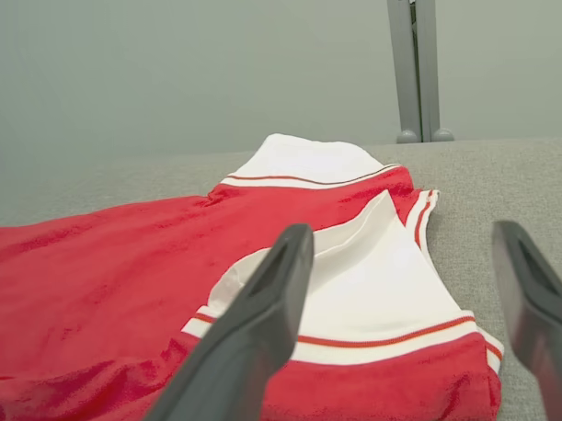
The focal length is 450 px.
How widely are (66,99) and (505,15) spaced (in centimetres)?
85.7

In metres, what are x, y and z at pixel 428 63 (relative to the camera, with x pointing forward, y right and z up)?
(0.736, 0.248, 0.251)

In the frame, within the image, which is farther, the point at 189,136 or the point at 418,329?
the point at 189,136

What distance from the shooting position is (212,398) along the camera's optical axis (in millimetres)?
70

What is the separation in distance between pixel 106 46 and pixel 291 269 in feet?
3.084

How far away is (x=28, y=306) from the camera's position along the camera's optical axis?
1.115 feet

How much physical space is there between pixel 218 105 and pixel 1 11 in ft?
1.418

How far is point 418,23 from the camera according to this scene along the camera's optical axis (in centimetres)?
70.9

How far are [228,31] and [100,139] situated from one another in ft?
1.284

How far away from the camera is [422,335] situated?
223mm

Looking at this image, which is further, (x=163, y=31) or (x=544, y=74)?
(x=163, y=31)

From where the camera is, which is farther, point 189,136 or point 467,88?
point 189,136

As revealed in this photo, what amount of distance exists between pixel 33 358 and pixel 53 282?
72 mm

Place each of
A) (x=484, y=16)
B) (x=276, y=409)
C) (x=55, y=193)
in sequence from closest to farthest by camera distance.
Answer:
(x=276, y=409)
(x=55, y=193)
(x=484, y=16)

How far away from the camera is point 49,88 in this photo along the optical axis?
1016 millimetres

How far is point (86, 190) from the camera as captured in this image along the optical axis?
52.3cm

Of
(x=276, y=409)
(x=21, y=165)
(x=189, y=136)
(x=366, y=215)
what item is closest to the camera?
(x=276, y=409)

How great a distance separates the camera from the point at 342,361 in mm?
227

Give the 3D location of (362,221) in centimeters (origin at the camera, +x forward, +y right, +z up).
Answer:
(29.3, 5.3, -0.7)

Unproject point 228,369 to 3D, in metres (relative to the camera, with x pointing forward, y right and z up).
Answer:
(0.074, -0.008, -0.025)

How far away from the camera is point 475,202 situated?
33.2cm

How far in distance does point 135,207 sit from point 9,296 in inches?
4.45

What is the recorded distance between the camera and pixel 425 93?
0.766 metres
